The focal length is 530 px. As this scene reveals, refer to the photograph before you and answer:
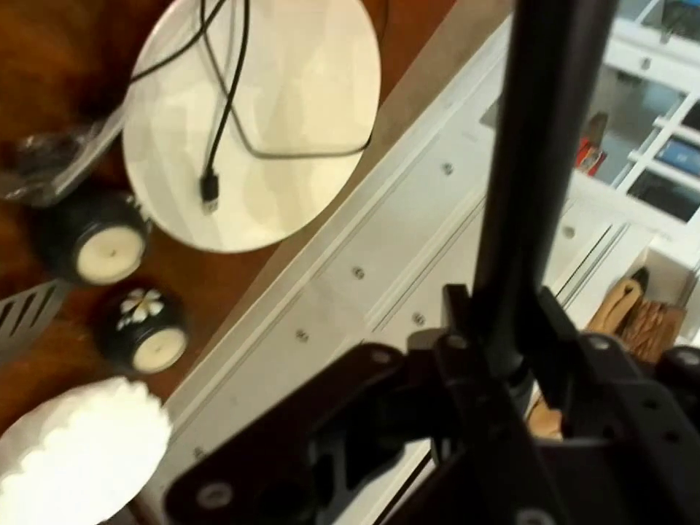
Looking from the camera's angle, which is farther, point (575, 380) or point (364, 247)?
point (364, 247)

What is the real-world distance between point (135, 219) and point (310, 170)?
0.550 feet

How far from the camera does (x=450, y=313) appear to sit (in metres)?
0.145

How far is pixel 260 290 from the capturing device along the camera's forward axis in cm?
184.4

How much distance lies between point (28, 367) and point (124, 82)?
0.224 metres

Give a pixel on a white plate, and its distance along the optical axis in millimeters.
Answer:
(254, 183), 462 millimeters

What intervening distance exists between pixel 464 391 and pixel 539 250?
4.6 cm

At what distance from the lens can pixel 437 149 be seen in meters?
1.845

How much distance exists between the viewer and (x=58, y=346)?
1.402ft

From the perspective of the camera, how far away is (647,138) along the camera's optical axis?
1.724 m

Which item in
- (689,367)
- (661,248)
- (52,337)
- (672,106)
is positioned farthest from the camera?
(672,106)

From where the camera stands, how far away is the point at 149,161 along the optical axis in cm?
38.6

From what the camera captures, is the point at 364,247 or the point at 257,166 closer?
the point at 257,166

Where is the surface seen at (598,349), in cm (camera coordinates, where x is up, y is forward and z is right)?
(-2.0, 12.0, 5.8)

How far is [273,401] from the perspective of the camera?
1670 millimetres

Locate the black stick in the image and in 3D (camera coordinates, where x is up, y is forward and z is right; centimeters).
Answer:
[547,146], at (2.4, 10.8, 4.1)

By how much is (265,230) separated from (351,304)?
4.078ft

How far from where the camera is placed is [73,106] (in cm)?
34.6

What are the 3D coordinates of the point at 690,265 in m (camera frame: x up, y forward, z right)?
(-0.010, 1.495, 1.003)
